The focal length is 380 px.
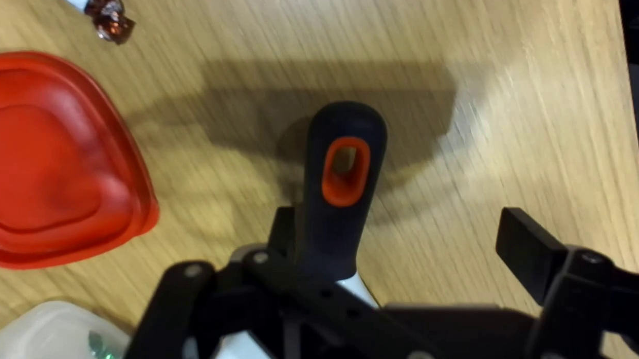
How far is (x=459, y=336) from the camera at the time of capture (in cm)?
8.6

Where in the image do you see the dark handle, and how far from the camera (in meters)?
[332,234], 0.201 meters

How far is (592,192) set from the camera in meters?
0.223

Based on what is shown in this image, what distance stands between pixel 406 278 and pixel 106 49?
216mm

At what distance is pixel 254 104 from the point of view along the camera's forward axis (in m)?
0.199

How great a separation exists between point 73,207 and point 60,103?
0.200 feet

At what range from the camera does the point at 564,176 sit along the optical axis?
219 mm

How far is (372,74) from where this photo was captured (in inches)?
7.66

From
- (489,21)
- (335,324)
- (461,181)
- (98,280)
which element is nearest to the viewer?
(335,324)

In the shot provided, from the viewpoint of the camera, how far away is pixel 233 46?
0.188 meters

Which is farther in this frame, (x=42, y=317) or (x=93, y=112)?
(x=42, y=317)

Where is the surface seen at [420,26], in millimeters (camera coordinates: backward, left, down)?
(-186, -50, -76)

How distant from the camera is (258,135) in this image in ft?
0.677

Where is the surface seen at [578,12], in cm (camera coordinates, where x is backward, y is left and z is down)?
(-18.3, -12.7, -8.2)

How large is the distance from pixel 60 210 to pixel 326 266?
0.154 metres

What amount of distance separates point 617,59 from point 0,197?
33.6 cm

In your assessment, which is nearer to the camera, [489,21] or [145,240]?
[489,21]

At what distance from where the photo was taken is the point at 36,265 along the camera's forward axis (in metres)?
0.223
